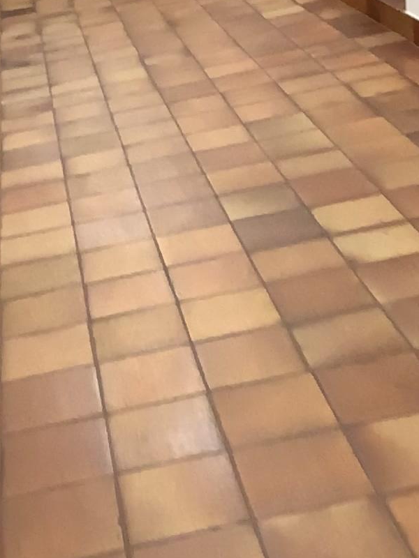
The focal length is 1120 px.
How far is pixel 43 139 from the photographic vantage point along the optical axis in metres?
4.57

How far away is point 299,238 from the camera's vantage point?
333 cm

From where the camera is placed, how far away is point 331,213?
3481 mm

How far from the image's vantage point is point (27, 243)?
3.60 meters

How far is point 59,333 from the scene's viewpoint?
9.85 ft

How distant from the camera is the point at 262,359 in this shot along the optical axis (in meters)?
2.72

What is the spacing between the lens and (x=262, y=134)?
4260 mm

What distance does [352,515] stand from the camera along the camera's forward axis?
213 centimetres

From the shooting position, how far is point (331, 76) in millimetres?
4807

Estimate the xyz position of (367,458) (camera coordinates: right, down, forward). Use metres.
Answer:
(0.32, 0.37, 2.29)
